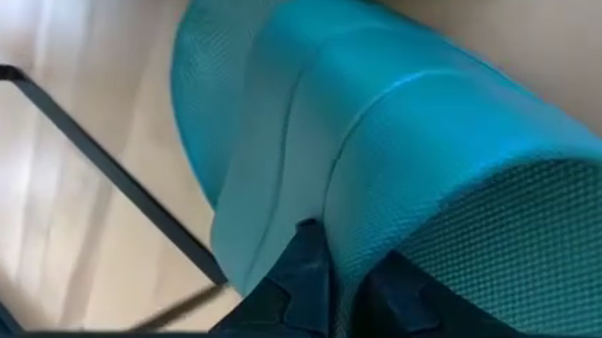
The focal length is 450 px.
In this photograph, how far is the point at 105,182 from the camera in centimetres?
24.7

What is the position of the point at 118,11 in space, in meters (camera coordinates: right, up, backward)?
(-0.093, 0.080, -0.224)

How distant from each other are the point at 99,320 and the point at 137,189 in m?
0.10

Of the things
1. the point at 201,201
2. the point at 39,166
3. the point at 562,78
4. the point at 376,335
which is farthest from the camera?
the point at 39,166

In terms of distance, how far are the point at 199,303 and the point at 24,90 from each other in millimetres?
182

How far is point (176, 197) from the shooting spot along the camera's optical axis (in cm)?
22.0

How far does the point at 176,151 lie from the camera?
0.22 m

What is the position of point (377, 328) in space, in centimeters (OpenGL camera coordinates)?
(1.0, -2.2, -6.2)

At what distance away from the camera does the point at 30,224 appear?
0.974 feet

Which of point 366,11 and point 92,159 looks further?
point 92,159

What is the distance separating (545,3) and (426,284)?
3.71 inches

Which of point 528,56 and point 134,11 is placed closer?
point 528,56

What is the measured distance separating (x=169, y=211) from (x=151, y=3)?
10.1cm

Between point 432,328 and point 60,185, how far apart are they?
268mm

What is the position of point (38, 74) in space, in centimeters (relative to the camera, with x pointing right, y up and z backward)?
(-16.1, 5.8, -26.8)

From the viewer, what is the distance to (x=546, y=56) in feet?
0.42

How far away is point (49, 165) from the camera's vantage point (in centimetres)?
27.5

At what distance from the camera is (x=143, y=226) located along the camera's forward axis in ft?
0.77

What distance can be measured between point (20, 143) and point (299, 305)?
29.3cm

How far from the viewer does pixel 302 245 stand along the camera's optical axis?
9.3cm

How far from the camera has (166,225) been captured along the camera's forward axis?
22.7 centimetres

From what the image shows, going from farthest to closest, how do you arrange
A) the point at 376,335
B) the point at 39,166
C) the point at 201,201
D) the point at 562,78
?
the point at 39,166 > the point at 201,201 > the point at 562,78 > the point at 376,335

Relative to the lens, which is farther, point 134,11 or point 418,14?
point 134,11
